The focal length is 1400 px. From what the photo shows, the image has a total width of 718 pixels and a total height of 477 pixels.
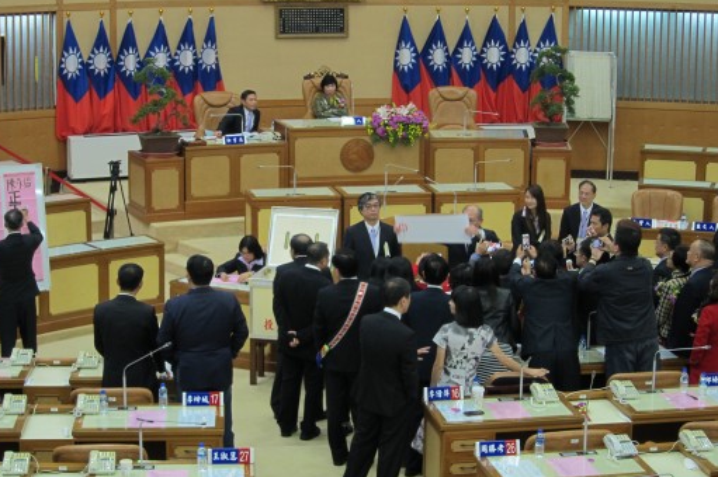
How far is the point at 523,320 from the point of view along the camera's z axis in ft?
30.7

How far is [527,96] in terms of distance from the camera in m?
19.3

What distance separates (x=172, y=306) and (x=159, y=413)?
2.50 feet

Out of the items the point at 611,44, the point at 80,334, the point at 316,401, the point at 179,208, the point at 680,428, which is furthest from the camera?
the point at 611,44

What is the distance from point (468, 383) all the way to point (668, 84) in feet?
36.5

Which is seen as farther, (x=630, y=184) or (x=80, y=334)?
(x=630, y=184)

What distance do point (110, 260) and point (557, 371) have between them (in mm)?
5056

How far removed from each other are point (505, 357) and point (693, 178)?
816cm

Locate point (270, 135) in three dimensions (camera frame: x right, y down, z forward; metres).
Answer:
(-1.02, -1.19, 16.14)

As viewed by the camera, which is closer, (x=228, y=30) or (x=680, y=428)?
(x=680, y=428)

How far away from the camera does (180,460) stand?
7481mm

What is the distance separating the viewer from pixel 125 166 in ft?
59.6

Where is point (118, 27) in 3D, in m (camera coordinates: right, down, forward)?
(-3.10, -2.73, 18.03)

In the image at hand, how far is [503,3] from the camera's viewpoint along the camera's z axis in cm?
1913

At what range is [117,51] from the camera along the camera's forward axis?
59.5 feet

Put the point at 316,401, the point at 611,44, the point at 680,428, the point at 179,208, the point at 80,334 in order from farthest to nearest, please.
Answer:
the point at 611,44 > the point at 179,208 > the point at 80,334 > the point at 316,401 > the point at 680,428

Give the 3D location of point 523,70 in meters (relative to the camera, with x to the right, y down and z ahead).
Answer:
(2.26, -2.31, 19.24)

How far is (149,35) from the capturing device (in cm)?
1827

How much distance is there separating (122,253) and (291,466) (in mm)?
4114

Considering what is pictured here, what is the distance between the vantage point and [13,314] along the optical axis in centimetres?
1115

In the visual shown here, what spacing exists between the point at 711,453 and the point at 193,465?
2.85 meters

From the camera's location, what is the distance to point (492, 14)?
1920cm
